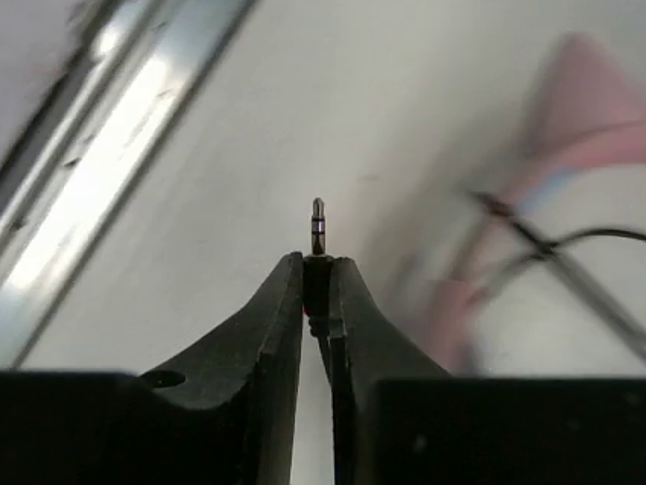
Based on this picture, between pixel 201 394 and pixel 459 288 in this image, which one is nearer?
pixel 201 394

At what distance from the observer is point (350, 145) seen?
21.4 centimetres

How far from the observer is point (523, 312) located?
227 millimetres

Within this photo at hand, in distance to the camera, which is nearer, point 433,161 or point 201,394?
point 201,394

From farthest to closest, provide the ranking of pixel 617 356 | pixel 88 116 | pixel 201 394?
pixel 617 356
pixel 88 116
pixel 201 394

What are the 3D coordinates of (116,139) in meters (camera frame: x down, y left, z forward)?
(-0.037, 0.073, 0.210)

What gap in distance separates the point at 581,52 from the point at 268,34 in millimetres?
117

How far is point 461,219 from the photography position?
0.724 ft

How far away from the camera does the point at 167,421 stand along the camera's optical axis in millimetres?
45

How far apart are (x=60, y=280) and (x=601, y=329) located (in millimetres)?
203

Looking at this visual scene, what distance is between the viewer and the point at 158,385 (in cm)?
7.3

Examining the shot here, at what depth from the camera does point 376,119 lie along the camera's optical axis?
0.702 ft

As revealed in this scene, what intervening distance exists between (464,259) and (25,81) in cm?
16.7

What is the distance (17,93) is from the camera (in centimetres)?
20.1

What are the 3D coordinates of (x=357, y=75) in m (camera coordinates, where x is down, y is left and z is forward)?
(-0.061, -0.013, 0.212)

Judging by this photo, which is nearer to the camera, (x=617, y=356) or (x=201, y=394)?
(x=201, y=394)

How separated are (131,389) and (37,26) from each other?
19.9 centimetres

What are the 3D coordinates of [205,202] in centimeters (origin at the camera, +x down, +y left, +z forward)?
(-1.4, 4.1, 21.3)

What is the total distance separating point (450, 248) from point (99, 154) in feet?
0.43

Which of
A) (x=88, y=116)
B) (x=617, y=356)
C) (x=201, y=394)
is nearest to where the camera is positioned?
(x=201, y=394)

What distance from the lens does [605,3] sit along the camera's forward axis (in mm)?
215

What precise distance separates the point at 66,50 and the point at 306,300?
0.13 metres

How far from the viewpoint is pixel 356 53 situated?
211mm
